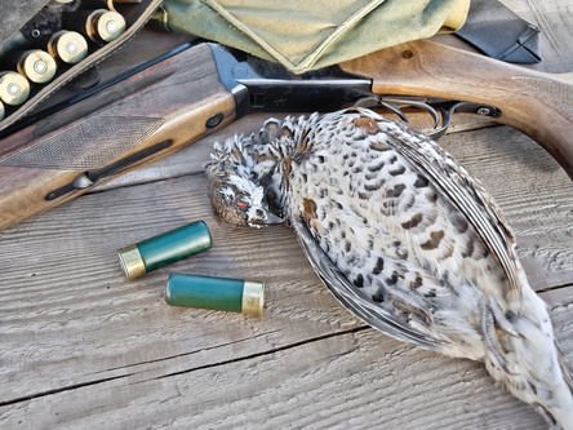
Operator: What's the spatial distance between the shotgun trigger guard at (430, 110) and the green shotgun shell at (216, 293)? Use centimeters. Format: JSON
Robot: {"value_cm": 20.1}
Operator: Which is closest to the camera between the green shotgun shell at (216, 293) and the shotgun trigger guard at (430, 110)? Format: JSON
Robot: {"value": "green shotgun shell"}
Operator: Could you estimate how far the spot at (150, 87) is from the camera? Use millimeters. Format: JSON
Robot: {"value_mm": 514}
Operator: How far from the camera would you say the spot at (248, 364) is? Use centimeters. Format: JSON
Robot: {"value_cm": 45.7}
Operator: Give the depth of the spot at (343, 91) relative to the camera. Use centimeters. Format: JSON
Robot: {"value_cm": 52.7}
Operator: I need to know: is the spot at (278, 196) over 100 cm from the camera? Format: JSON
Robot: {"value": false}
